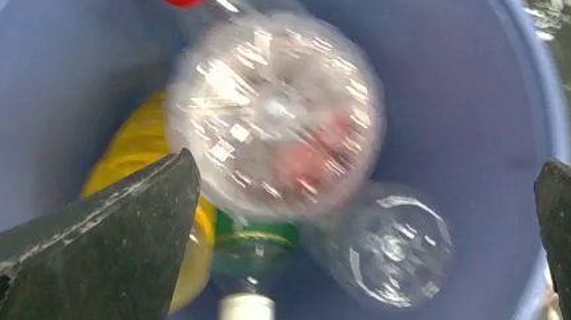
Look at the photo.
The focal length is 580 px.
Fingertips to the yellow bottle at pixel [137, 147], what's the distance?
19.5 centimeters
What is the forward (approach-axis) distance from the jaw tips to the white bottle cap at pixel [247, 311]?
3.0 centimeters
Let me know the depth of the plastic bottle at pixel [379, 245].
27.5 centimeters
How far do I shift left or right to line up with the plastic bottle at pixel [379, 245]?
Right 0.6 centimeters
